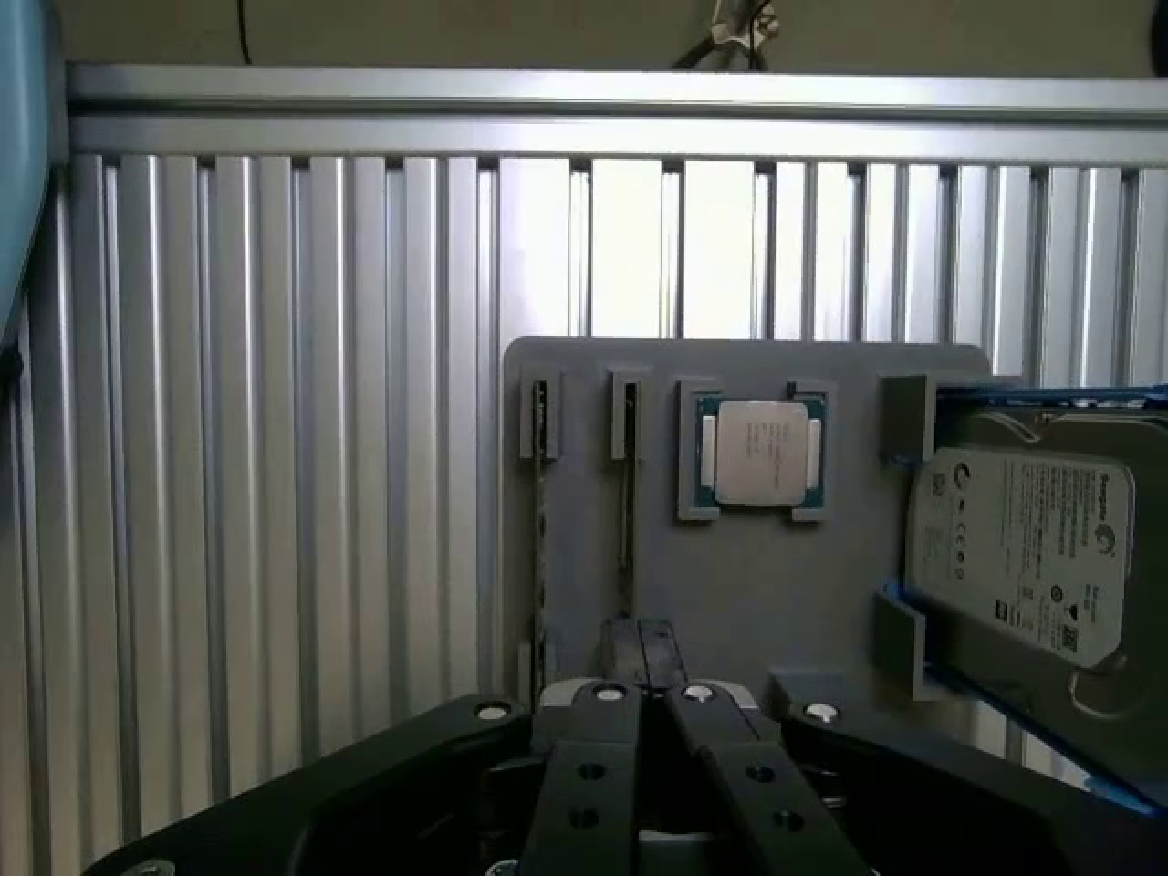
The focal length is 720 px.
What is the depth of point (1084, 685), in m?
0.201
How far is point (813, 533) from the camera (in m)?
0.309
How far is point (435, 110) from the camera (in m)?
0.308
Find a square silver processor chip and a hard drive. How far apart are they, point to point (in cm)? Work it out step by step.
Square silver processor chip: at (760, 469), depth ~ 29.3 cm
Hard drive: at (1035, 552), depth ~ 22.2 cm
Difference in the image plane ~ 7.3 cm
Depth difference = 29.3 - 22.2 = 7.1 cm
Straight-line distance = sqrt(difference in the image plane**2 + depth difference**2) = sqrt(7.3**2 + 7.1**2) = 10.2 cm
